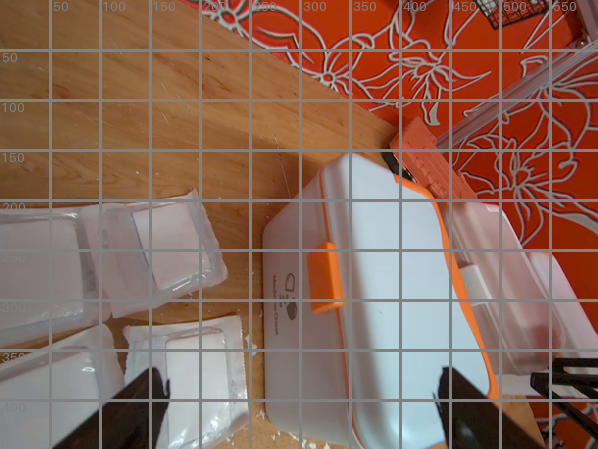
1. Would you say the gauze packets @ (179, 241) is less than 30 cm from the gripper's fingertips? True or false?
true
